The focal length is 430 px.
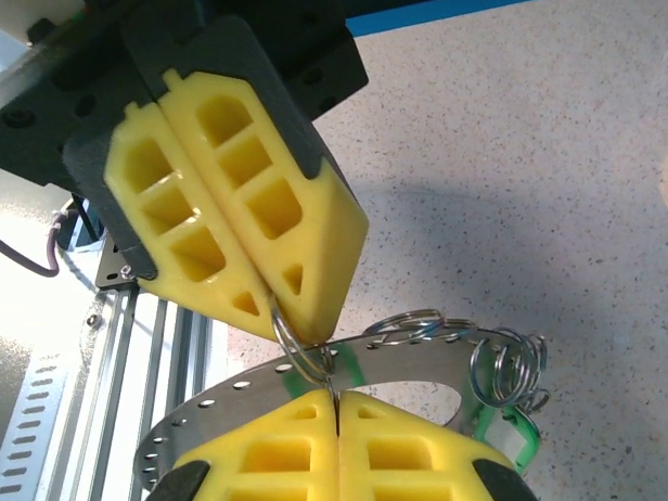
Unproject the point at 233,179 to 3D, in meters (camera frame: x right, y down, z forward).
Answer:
(-0.022, -0.016, 0.093)

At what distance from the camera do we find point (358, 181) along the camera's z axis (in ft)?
1.351

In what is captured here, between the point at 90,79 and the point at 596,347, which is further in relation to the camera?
the point at 596,347

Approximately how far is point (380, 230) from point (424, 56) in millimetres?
267

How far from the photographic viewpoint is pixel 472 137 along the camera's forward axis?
1.386ft

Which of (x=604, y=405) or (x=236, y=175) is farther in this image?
(x=604, y=405)

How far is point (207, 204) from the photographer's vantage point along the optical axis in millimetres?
93

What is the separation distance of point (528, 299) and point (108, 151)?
300 mm

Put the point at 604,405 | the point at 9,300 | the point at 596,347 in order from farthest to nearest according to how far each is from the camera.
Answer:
the point at 9,300 → the point at 596,347 → the point at 604,405

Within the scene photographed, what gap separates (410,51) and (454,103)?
118mm

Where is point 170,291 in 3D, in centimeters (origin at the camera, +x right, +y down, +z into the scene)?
(-3.7, 0.9, 9.6)

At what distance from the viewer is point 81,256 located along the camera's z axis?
412mm

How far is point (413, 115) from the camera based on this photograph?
455mm

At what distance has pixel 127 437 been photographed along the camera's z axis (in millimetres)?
302

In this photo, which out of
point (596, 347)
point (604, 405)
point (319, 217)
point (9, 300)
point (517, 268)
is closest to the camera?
point (319, 217)

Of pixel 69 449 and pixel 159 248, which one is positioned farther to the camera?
pixel 69 449

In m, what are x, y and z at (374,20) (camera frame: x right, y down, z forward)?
(0.057, -0.324, 0.597)

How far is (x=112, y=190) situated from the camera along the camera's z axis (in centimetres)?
9.7

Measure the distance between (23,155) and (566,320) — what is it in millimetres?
322

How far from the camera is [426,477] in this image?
5.9 centimetres

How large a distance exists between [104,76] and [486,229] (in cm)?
31.5

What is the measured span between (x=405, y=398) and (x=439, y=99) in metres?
0.327

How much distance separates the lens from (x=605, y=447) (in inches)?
9.95
